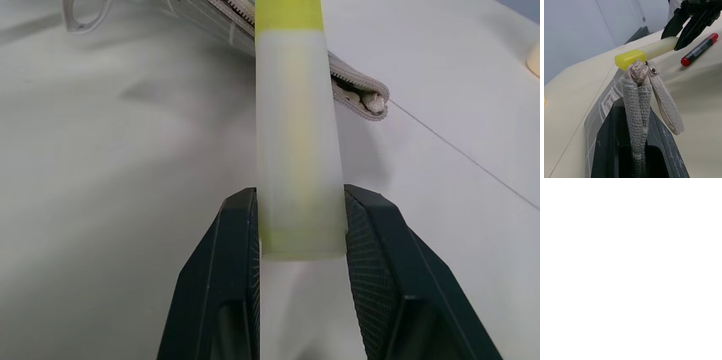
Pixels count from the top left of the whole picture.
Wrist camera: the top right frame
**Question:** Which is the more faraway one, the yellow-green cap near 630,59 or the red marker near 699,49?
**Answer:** The more distant is the red marker.

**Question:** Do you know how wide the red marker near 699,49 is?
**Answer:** Just about 1.9 cm.

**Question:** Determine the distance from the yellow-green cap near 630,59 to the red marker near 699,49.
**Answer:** Approximately 18.3 cm.

